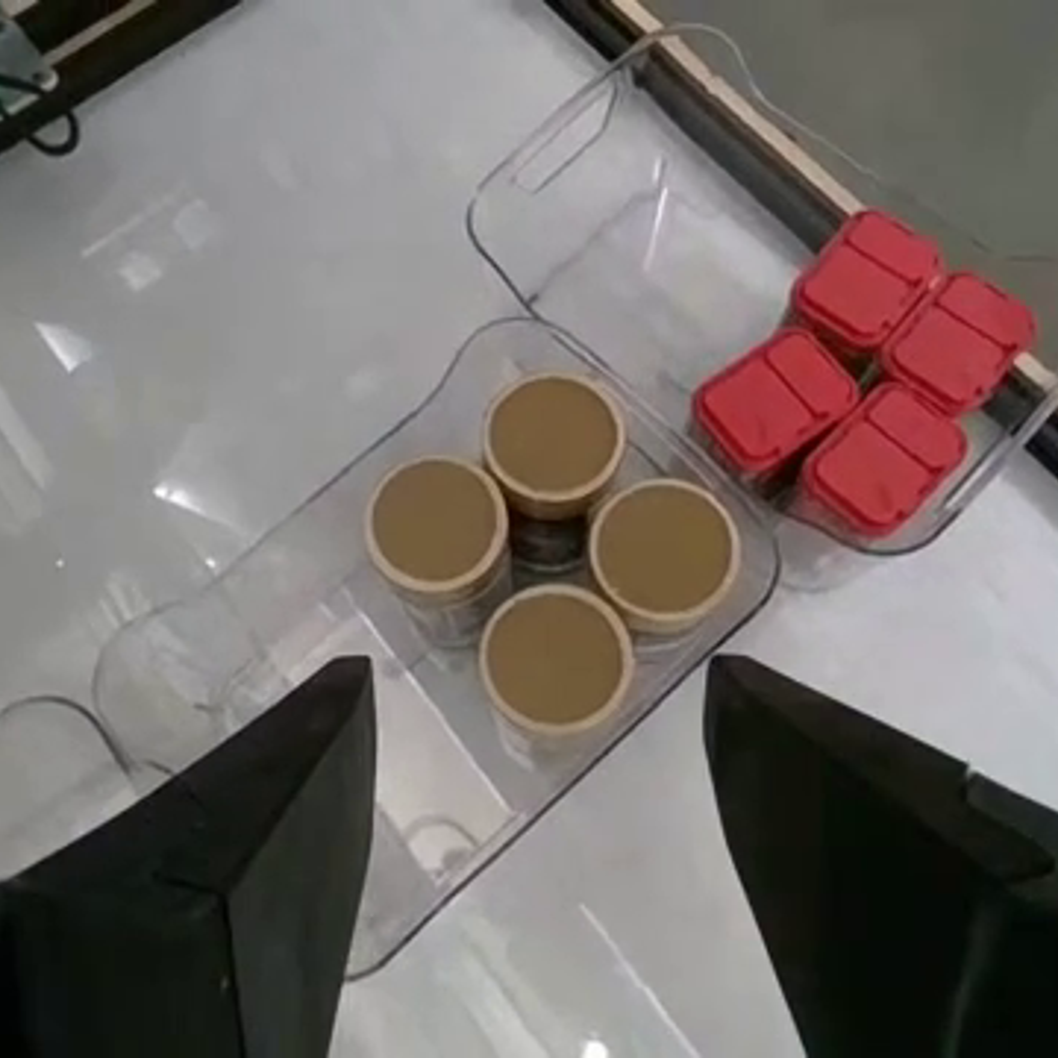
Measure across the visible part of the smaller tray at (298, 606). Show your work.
True size ≈ 20.1 cm
Edges: (314, 494), (577, 775)
Size in the image = sqrt((577 - 314)^2 + (775 - 494)^2) = 385 px
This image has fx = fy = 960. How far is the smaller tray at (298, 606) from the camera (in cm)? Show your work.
Depth = focal length * true size / size in the image = 960 * 20.1 / 385 = 50.1 cm
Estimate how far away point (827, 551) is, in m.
0.449
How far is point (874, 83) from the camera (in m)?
1.639
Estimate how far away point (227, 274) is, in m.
0.568
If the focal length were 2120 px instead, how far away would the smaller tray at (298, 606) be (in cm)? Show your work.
Depth = focal length * true size / size in the image = 2120 * 20.1 / 385 = 110.7 cm
